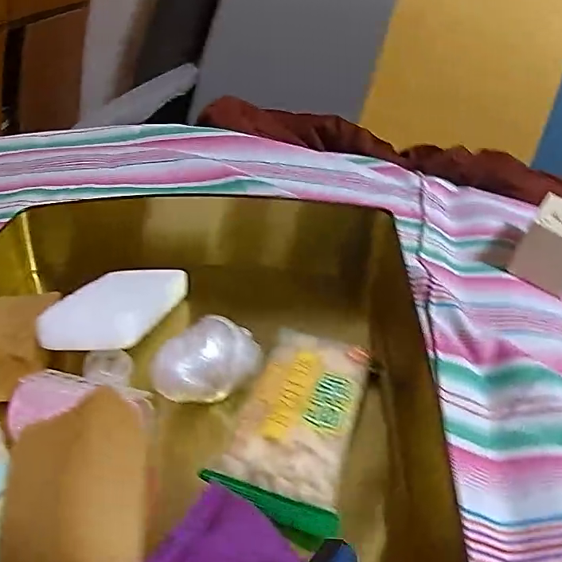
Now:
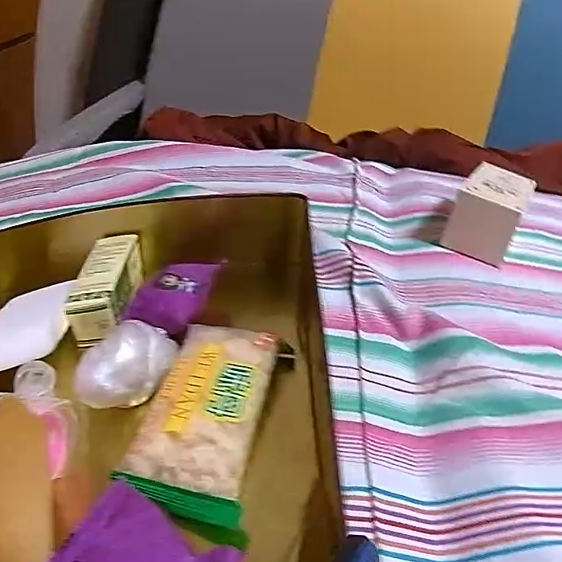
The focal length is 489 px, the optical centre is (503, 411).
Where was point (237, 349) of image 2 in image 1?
[333, 360]
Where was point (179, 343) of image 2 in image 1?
[264, 345]
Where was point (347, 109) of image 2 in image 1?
[400, 117]
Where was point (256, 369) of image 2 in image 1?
[352, 383]
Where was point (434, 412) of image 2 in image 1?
[507, 438]
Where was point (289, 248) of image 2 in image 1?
[367, 261]
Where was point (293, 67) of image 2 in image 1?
[350, 69]
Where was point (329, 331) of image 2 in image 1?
hidden
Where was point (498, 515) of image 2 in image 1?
out of view
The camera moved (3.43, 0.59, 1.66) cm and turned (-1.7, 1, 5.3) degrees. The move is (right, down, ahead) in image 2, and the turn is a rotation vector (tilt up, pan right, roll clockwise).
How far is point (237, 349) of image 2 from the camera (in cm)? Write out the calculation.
Match in image 1: (333, 360)
Lens distortion: too large to triangulate
Depth by eye ≈ 20.5 cm
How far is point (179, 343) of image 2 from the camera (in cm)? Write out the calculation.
Match in image 1: (264, 345)
Lens distortion: too large to triangulate
Depth by eye ≈ 20.6 cm
